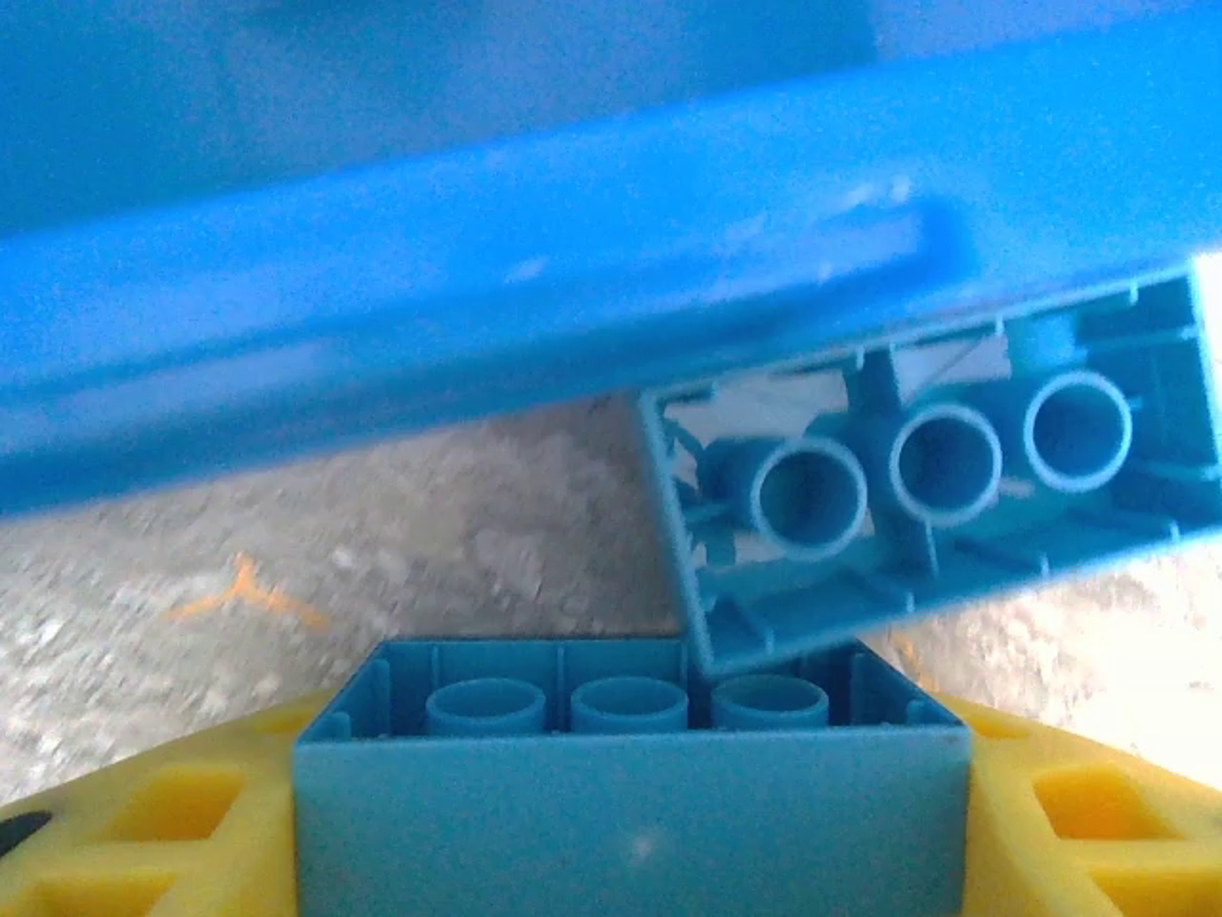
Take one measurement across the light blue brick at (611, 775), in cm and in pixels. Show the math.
Real size ≈ 6.1 cm
Edge pixels: (294, 775), (967, 775)
Size in pixels = 967 - 294 = 673 px
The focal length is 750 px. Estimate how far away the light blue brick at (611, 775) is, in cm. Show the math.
Depth = focal length × real size / size in pixels = 750 × 6.1 / 673 = 6.8 cm
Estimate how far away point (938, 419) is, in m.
0.085
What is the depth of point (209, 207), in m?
0.042
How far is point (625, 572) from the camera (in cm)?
10.2
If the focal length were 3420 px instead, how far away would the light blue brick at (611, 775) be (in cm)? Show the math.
Depth = focal length × real size / size in pixels = 3420 × 6.1 / 673 = 31.0 cm
